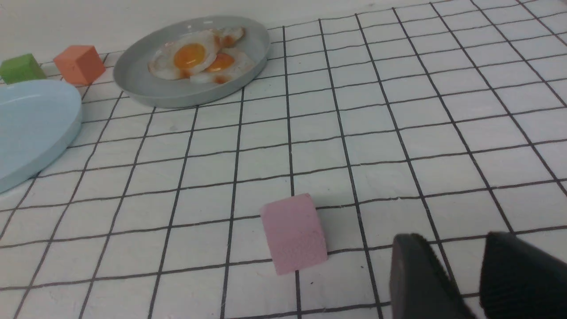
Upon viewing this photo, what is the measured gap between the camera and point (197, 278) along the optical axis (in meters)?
0.28

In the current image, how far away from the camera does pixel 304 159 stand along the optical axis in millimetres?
348

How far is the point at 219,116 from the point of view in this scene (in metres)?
0.42

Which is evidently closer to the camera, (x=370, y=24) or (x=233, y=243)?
(x=233, y=243)

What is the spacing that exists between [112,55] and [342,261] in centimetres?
46.1

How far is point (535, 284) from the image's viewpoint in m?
0.09

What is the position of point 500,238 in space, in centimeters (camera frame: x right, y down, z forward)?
(5.2, 1.8, 10.1)

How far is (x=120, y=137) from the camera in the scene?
41.6cm

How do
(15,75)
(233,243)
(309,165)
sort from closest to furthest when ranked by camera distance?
(233,243) → (309,165) → (15,75)

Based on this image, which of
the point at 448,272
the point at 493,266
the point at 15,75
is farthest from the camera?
the point at 15,75

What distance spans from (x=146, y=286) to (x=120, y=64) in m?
0.32

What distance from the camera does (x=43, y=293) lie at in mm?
288

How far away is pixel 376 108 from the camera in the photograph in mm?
384

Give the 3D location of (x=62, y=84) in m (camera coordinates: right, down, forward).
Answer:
(-0.266, -0.095, 0.468)

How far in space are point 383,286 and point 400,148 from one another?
0.13 meters

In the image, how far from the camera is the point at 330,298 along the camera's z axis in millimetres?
250

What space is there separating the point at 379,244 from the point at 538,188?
12.1 centimetres

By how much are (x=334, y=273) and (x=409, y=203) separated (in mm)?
79

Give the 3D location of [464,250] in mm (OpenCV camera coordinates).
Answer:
(111, 54, 259)

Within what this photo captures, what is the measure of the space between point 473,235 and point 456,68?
210 millimetres

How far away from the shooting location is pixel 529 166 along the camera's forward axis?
0.30m

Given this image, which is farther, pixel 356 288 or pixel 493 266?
pixel 356 288

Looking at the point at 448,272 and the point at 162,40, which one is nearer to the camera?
the point at 448,272
